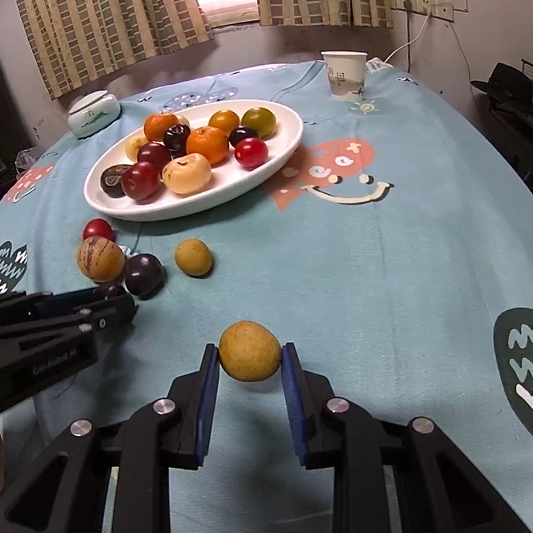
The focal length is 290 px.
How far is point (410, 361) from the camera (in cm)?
13.5
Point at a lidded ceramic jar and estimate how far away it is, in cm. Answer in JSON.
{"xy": [92, 113], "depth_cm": 49.3}
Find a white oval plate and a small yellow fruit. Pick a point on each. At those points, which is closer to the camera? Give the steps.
White oval plate: at (279, 163), depth ≈ 22.7 cm
Small yellow fruit: at (193, 256), depth ≈ 19.3 cm
Depths: 19.3 < 22.7
Closer to the camera: small yellow fruit
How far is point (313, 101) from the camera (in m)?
0.38
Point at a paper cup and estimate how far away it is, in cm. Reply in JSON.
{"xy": [344, 75], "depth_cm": 33.3}
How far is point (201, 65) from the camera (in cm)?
93.3
